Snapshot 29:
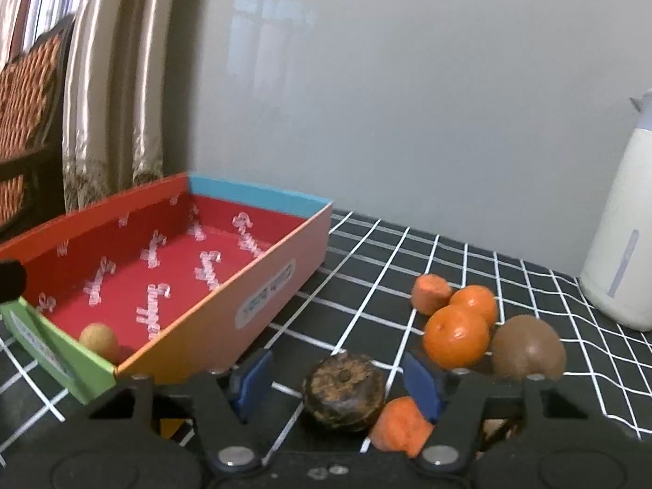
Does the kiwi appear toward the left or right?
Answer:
right
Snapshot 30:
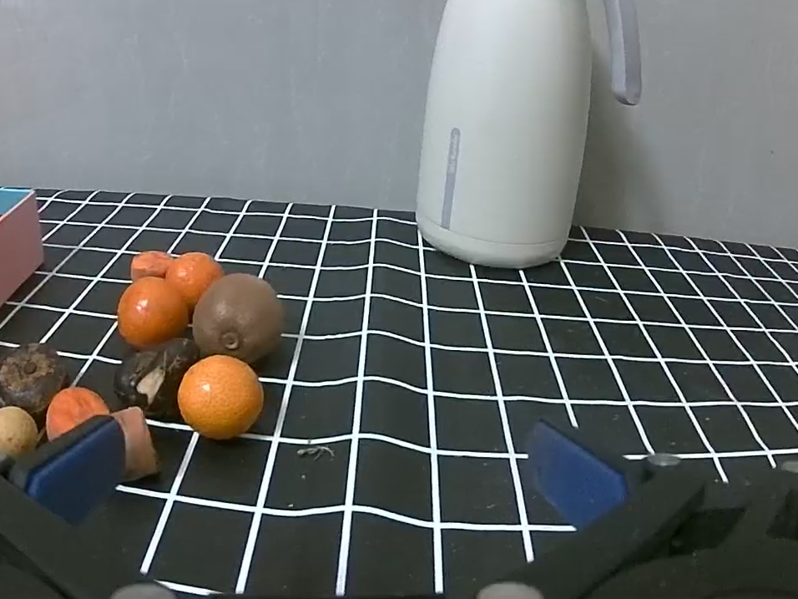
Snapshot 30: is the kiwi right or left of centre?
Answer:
left
